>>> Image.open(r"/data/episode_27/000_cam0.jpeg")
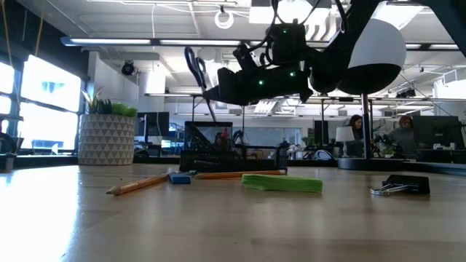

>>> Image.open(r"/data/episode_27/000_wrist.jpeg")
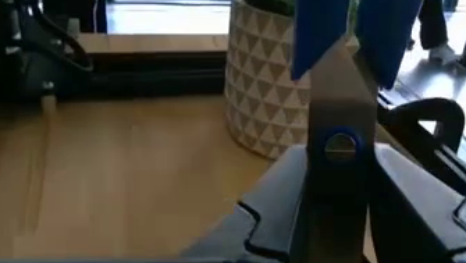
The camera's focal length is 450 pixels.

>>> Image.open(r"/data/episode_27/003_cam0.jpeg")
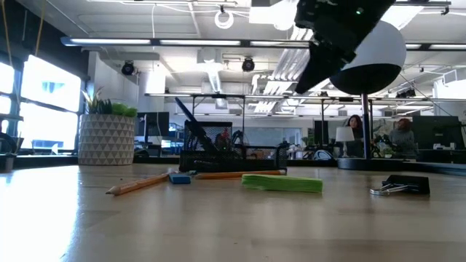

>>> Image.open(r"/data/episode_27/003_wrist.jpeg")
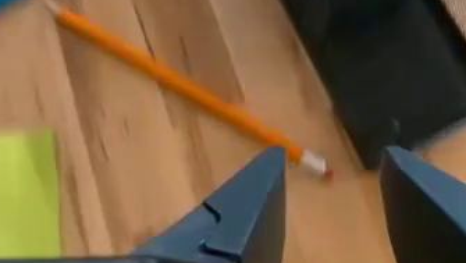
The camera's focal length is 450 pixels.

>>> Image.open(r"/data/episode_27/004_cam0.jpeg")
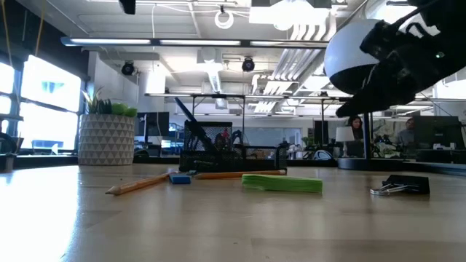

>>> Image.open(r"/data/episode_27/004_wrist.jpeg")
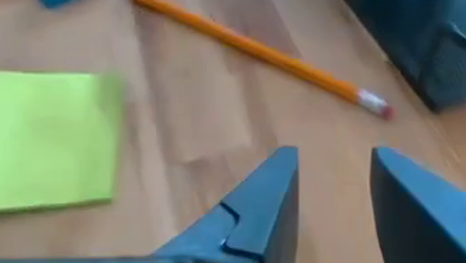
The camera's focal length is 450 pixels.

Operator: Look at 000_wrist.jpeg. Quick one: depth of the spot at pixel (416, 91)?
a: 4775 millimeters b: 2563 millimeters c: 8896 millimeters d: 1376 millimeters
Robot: b
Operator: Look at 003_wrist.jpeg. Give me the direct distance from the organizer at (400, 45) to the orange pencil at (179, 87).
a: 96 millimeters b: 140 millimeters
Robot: b
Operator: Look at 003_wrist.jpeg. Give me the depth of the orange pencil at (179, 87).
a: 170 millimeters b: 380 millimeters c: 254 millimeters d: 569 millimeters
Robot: c
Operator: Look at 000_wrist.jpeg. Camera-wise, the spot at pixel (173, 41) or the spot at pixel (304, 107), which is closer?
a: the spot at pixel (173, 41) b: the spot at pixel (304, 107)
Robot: b
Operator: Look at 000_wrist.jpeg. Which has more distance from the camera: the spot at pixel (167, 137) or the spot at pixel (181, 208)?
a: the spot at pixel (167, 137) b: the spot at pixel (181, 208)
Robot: a
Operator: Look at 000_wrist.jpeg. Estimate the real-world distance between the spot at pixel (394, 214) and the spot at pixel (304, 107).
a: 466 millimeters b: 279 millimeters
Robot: b
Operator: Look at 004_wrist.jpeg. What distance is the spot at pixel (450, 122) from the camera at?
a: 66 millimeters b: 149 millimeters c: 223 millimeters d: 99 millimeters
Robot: c
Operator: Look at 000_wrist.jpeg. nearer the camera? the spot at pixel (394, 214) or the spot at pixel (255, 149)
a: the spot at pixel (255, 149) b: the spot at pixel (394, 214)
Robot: b
